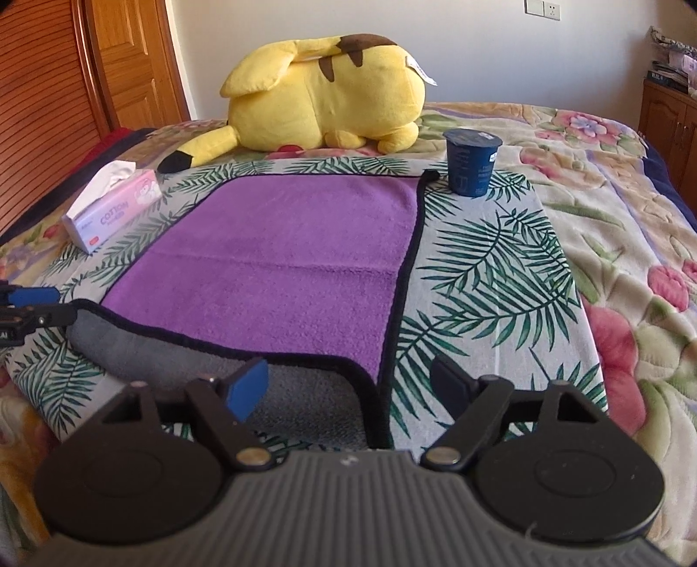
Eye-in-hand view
> For this photo, is the spot at (242, 271) or the wooden door at (131, 66) closer to the camera?
the spot at (242, 271)
> Give the depth of the spot at (304, 202) relative to the camera.
approx. 13.7 inches
> What's the distance to the spot at (441, 85) from the camera position?
approx. 48.5 inches
> What's the distance from my viewpoint to the spot at (479, 98)?
approx. 48.0 inches
> Need the farther of the spot at (530, 280) and the spot at (156, 474) from the camera.
the spot at (530, 280)
> the camera and the spot at (424, 539) more than 0.9 inches apart? Return a boolean.
true
> Estimate how far the spot at (424, 539) lies from the wooden door at (131, 66) in the physical scene.
approx. 74.7 inches
> need distance the spot at (530, 280) to the spot at (304, 202)
approx. 9.7 inches
